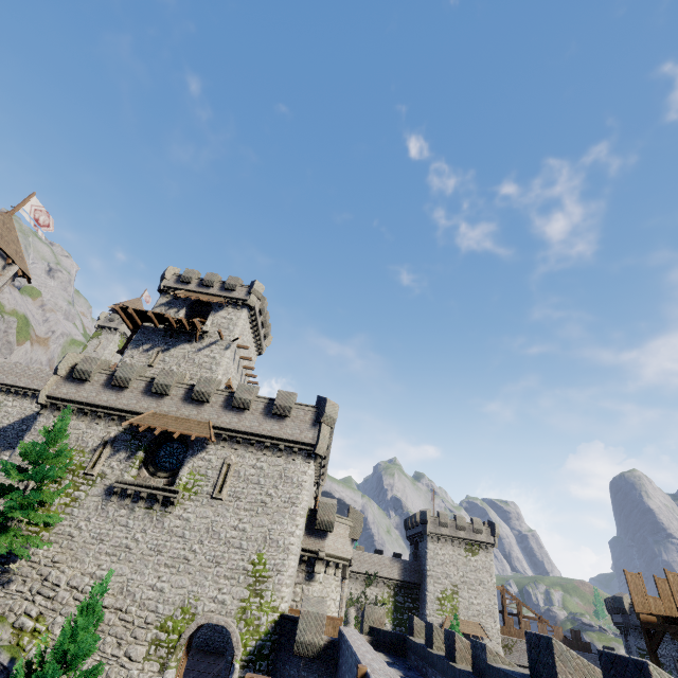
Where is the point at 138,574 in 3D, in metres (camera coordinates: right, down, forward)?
(-11.32, 13.29, 19.11)

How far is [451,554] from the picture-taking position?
48.6 meters

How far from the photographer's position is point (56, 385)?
81.1ft

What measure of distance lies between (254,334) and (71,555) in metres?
26.1

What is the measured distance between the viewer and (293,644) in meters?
17.3

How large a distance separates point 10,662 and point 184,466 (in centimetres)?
1031

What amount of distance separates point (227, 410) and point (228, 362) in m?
10.6

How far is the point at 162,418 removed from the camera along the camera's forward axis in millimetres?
23547

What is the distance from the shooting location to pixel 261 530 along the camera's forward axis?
818 inches

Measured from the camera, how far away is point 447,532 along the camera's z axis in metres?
49.8

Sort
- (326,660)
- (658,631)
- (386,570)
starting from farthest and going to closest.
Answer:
(386,570), (658,631), (326,660)

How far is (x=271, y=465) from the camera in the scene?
2298 centimetres

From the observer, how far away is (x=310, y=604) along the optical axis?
705 inches

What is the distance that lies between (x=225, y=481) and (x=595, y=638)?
101601mm

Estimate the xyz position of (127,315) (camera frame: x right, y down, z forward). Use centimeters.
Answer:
(-2166, -244, 3475)

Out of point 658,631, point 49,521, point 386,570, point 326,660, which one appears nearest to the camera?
point 326,660

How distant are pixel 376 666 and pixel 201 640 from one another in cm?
3030

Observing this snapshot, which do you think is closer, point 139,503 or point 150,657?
point 150,657

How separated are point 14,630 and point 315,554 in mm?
16091

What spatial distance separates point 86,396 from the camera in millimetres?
24375

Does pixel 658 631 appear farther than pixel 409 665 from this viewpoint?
Yes

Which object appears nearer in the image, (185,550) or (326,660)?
(326,660)

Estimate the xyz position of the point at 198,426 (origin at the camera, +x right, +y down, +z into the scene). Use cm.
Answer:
(-969, 603, 2339)
